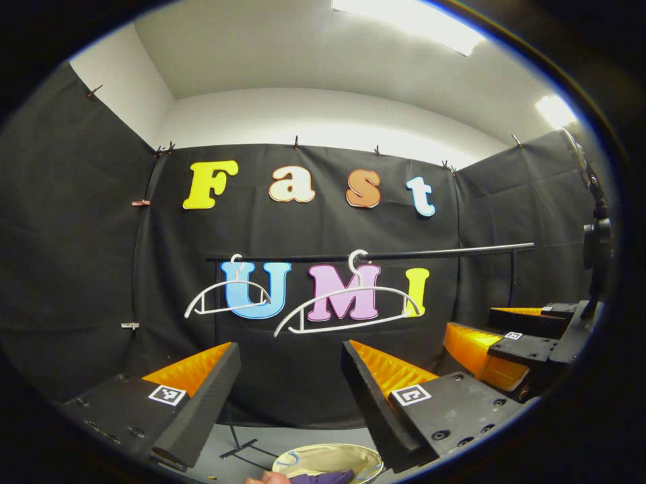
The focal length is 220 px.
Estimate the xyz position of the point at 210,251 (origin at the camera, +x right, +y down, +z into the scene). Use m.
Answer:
(-0.525, 0.052, 0.912)

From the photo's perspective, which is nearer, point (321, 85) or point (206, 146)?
point (206, 146)

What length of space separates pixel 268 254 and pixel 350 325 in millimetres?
535

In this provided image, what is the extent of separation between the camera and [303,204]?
105.4 centimetres

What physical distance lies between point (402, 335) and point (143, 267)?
4.544 ft

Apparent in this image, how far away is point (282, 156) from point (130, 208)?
88.5 cm

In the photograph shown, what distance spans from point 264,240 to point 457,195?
1.259 metres

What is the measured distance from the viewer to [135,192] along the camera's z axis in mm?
760

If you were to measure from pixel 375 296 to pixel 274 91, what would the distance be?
2269 millimetres

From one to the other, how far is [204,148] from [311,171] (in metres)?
0.661

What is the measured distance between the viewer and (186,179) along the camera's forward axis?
0.943 meters

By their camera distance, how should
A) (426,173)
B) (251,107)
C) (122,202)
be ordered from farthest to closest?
(251,107)
(426,173)
(122,202)

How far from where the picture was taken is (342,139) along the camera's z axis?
5.165ft

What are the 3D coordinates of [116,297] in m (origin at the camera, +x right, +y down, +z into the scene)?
(-0.919, 0.291, 0.601)

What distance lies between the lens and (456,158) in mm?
1758

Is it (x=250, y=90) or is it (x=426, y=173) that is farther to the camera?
(x=250, y=90)

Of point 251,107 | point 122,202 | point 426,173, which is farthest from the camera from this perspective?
point 251,107

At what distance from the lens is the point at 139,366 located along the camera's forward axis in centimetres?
60.7

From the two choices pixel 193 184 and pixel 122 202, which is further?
pixel 193 184

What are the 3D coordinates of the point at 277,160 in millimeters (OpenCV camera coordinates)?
(-237, -509, 1088)

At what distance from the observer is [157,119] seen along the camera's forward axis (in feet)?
4.048

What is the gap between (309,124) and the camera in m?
1.602

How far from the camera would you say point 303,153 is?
1.134 m
